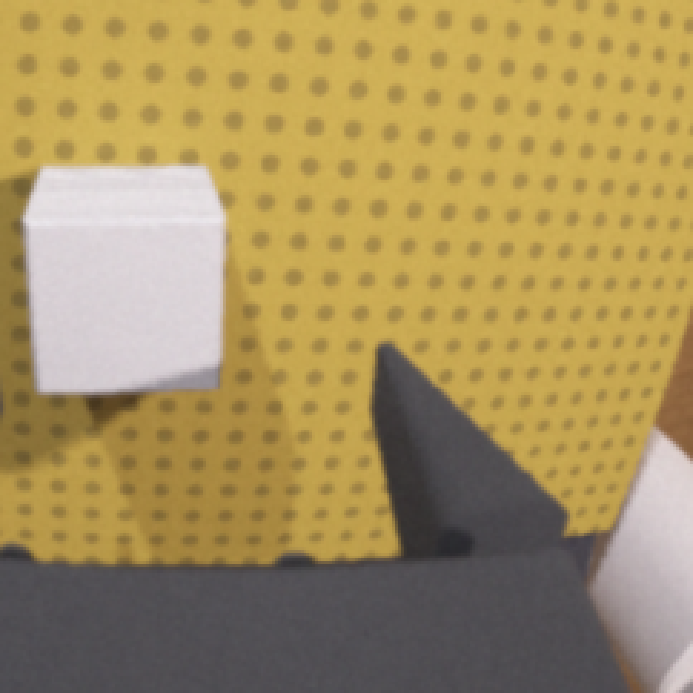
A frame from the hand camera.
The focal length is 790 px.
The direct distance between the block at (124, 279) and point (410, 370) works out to 54 millimeters.
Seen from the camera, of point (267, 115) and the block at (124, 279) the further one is point (267, 115).
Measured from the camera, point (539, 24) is 175 millimeters away.
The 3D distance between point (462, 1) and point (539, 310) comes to 87 millimeters.
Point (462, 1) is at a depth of 167 millimeters.
